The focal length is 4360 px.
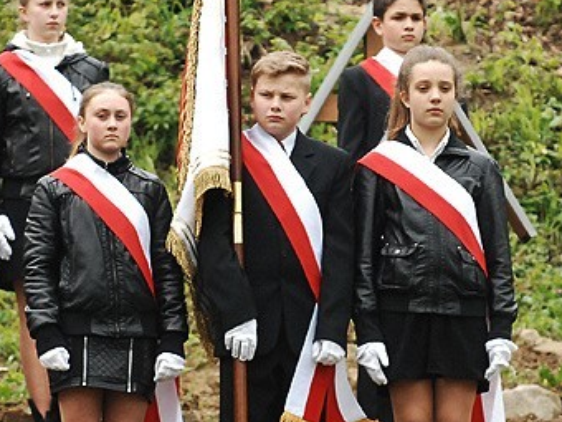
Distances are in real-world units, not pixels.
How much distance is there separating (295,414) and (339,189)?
857 millimetres

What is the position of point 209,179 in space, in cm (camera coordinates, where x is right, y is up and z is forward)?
(-25, 11, 1505)

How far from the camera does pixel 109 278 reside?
15.2 meters

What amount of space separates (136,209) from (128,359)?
0.57 meters

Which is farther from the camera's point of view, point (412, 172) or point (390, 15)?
point (390, 15)

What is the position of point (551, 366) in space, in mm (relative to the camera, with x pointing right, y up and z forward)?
(1389, -799, 22394)

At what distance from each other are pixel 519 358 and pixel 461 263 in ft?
25.9

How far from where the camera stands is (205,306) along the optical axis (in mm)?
15085

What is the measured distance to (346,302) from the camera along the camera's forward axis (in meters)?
15.0

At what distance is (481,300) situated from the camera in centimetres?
1505

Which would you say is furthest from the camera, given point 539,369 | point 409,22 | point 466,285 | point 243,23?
point 243,23

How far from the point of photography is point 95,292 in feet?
49.7

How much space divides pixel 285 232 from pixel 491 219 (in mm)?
725

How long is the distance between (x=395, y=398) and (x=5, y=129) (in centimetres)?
437

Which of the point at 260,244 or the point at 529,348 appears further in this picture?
the point at 529,348

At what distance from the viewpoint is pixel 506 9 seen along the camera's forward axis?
1179 inches

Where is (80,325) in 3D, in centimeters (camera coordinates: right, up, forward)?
(-70, -40, 1510)

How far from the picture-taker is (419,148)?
1541 cm

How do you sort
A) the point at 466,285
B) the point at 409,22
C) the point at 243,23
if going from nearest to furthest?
the point at 466,285 < the point at 409,22 < the point at 243,23

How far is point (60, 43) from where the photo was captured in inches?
753

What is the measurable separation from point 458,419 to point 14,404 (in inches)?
256

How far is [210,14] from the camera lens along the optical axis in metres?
15.8

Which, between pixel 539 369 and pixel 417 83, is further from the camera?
pixel 539 369
